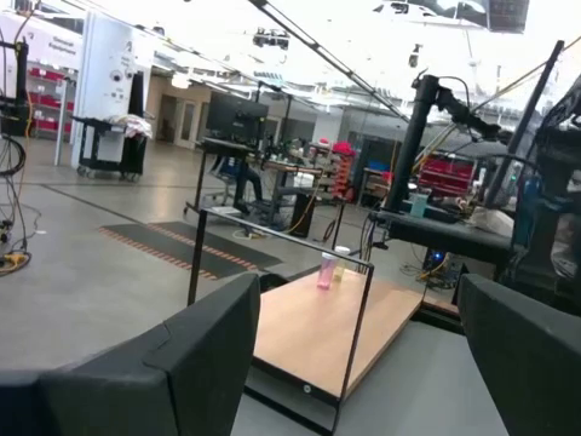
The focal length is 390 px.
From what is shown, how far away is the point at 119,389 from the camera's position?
0.159 feet

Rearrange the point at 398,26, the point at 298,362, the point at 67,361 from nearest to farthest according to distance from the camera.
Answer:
the point at 298,362
the point at 67,361
the point at 398,26

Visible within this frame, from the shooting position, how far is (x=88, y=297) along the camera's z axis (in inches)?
80.52

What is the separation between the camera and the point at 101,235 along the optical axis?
2838 mm

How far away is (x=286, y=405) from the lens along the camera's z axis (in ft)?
1.50

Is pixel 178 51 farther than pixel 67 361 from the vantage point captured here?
Yes

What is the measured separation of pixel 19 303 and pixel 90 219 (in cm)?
125.4

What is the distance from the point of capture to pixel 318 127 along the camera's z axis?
446.2 centimetres

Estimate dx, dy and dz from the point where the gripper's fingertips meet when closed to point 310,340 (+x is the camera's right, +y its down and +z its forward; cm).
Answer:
(0.8, 14.7, 42.2)

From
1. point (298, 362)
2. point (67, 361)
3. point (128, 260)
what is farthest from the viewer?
point (128, 260)

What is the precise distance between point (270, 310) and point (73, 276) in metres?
2.00

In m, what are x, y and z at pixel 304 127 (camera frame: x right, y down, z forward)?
(0.172, -1.041, 4.544)

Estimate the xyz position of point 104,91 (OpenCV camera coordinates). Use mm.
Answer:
(-1859, -1275, 4119)

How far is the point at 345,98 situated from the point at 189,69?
1.90 metres

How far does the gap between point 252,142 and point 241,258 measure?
4.394 ft

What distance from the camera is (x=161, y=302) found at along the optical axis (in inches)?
82.77

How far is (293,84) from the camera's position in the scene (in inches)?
180.51

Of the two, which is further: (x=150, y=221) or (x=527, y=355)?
(x=150, y=221)

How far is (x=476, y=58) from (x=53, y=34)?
13.929ft

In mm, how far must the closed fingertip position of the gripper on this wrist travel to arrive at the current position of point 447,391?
536

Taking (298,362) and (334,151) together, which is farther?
(334,151)

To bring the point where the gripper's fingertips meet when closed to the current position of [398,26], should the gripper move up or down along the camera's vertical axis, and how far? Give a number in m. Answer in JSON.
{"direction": "up", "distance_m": 2.072}

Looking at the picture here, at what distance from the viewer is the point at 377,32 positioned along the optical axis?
4.19 meters

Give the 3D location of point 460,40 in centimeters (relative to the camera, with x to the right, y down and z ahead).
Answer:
(178.2, -185.9, 395.3)

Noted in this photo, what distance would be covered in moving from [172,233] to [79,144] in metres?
2.01

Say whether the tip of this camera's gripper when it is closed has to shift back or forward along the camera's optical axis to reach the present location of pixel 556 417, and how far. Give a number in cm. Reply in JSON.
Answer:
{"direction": "back", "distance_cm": 4.4}

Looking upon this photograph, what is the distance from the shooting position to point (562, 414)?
62mm
